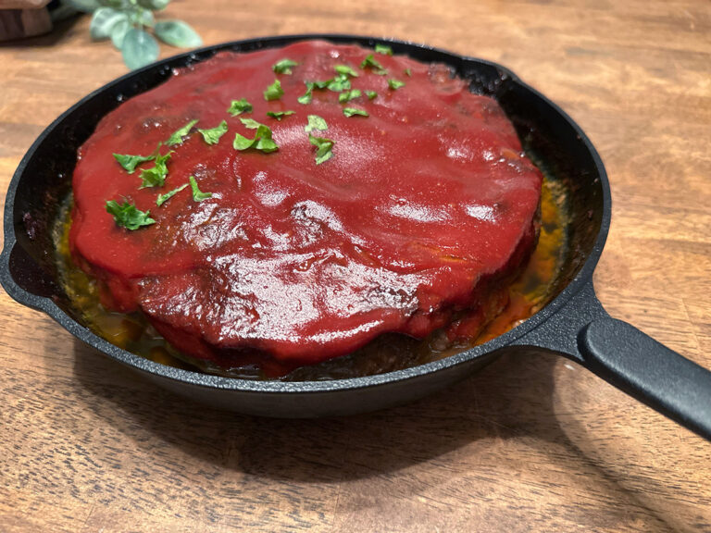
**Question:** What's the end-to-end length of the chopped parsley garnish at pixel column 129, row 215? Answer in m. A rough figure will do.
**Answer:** It's about 0.02m long.

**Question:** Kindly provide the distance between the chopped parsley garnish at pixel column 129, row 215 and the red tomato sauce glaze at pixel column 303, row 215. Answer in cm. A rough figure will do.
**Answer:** 8cm or so.

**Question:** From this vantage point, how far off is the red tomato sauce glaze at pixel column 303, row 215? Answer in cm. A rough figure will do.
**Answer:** Its depth is about 38cm.

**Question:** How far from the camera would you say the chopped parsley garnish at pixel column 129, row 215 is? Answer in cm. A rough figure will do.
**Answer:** Its depth is about 38cm.

